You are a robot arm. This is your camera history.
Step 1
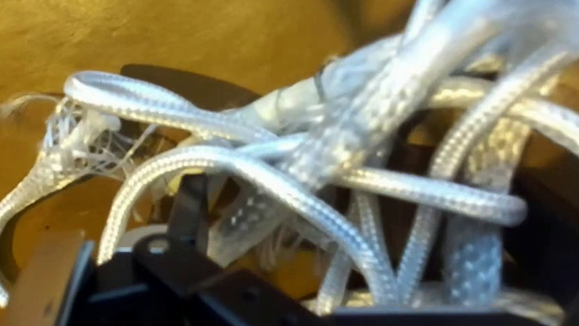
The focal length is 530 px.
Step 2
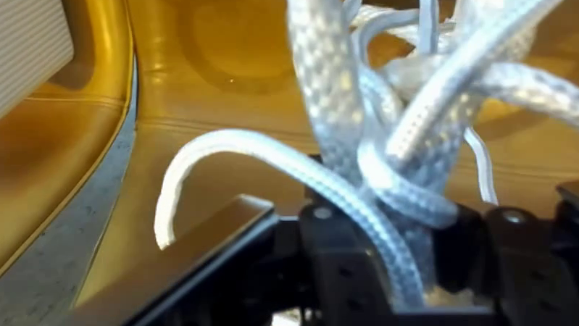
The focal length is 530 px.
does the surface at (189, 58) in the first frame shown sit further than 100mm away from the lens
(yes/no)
Yes.
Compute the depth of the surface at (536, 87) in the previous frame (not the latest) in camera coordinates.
Close to 136mm.
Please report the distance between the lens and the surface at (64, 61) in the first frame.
175mm or so.
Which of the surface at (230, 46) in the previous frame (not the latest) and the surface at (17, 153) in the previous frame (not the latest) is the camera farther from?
The more distant is the surface at (17, 153) in the previous frame (not the latest).
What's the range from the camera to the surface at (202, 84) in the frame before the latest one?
169mm or so.
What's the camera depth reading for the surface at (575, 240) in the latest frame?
Estimated at 127mm.
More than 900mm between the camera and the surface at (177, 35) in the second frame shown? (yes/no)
No.
